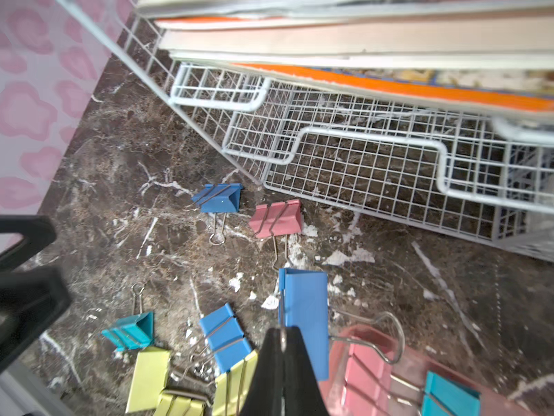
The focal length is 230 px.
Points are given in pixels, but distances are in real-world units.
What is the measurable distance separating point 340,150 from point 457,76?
6.95 inches

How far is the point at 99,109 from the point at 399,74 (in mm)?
523

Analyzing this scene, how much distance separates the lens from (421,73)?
0.083 m

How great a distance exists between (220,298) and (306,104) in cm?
23.4

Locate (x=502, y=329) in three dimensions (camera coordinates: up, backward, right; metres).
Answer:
(-0.086, -0.174, 0.171)

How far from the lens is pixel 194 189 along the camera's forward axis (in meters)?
0.309

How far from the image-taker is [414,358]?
18.7 centimetres

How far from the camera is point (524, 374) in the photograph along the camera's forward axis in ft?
0.540

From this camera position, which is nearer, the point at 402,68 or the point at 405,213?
the point at 402,68

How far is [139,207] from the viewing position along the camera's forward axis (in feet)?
1.097

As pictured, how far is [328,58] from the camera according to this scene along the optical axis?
0.094 m

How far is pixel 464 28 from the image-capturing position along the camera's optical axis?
6.9cm

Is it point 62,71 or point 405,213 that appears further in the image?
point 62,71

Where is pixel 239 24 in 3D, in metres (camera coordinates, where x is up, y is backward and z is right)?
(0.073, -0.100, -0.016)

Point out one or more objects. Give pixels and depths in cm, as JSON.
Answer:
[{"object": "blue metal binder clip", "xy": [305, 313], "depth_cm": 12.6}]

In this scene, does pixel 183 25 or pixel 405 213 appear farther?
pixel 405 213

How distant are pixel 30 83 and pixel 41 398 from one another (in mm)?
460

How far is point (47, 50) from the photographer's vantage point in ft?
1.372
